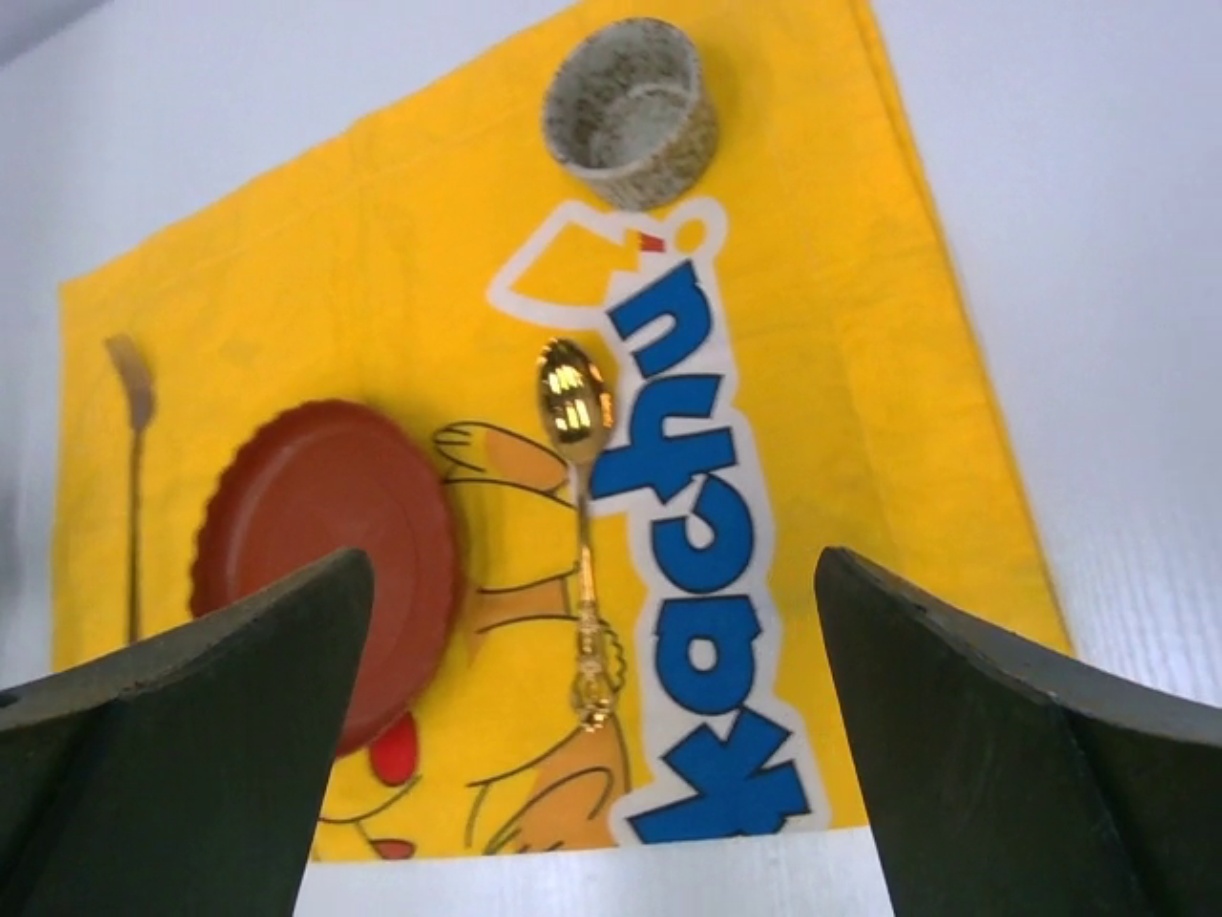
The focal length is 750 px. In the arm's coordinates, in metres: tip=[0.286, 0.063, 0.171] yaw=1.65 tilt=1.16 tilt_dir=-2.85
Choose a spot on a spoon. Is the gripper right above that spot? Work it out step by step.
Spoon: at (575, 400)
Going straight down, the gripper lands at: (771, 606)
Offset right in the image ≈ -0.074 m
Offset up in the image ≈ 0.086 m
Image right, in the arm's axes = (cos(yaw), sin(yaw)) = (cos(1.65), sin(1.65)) = (-0.079, 0.997)
Image up, in the arm's axes = (-sin(yaw), cos(yaw)) = (-0.997, -0.079)
Move = offset right × image right + offset up × image up = -0.074 × (-0.079, 0.997) + 0.086 × (-0.997, -0.079) = (-0.080, -0.081) m
Target = tip + move = (0.286, 0.063) + (-0.080, -0.081) = (0.206, -0.018) m
Distance to move = √((-0.080)² + (-0.081)²) = 0.114 m
Lined up (within 0.02 m)? 0.114 ≥ 0.02, so no
